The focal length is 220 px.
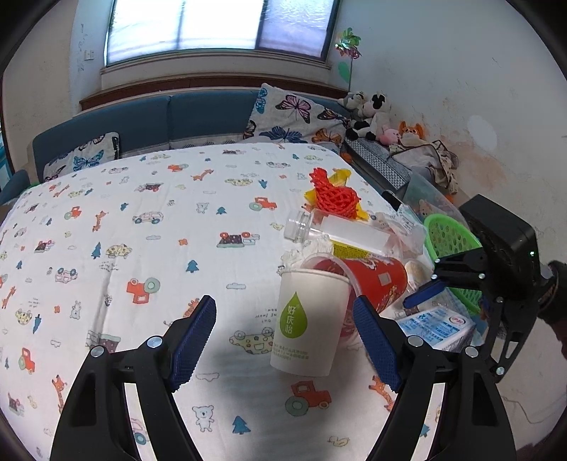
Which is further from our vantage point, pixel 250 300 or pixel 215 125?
pixel 215 125

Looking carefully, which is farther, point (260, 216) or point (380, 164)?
point (380, 164)

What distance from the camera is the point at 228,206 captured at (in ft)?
1.10

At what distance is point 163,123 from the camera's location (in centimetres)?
93.9

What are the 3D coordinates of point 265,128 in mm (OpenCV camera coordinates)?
(-91, -608, 1059)

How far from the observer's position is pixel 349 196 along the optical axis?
0.29 meters

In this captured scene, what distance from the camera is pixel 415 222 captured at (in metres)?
0.30

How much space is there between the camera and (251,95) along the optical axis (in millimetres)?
1015

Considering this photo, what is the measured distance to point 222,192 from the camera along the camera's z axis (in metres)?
0.36

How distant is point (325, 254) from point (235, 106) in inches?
45.87

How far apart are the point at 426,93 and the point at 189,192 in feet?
4.42

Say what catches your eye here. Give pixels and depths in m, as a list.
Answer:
- red cup (375, 280): 0.183 m
- white cup (307, 322): 0.154 m

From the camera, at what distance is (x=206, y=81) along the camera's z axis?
1079mm

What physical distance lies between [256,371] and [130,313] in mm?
149

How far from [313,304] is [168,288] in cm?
16.6

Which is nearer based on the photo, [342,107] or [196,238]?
[196,238]

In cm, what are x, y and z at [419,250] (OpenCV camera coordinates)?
(19.4, 1.2, 26.7)

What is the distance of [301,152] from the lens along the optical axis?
21.21 inches
